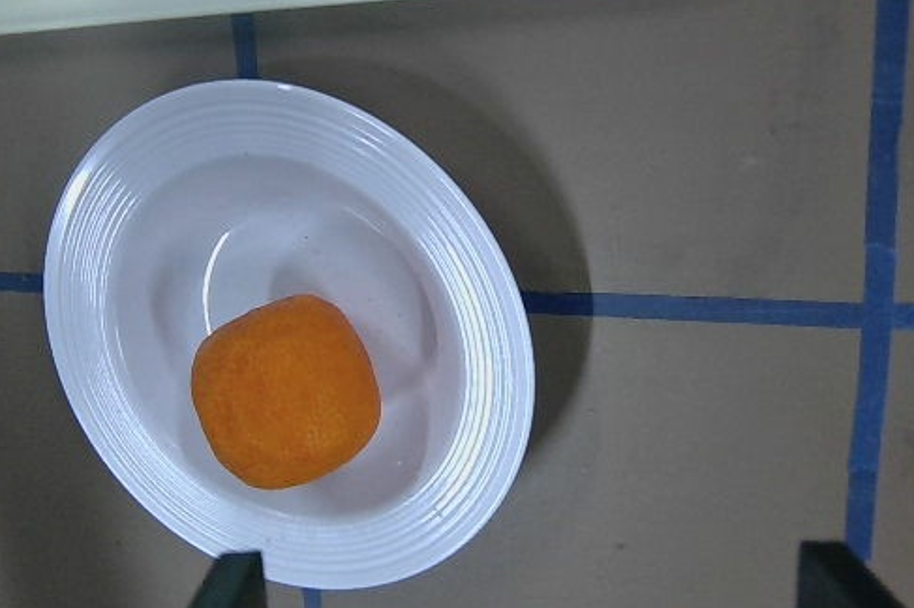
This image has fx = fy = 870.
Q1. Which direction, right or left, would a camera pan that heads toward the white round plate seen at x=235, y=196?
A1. Left.

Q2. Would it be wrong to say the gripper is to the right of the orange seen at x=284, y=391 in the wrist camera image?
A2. No.

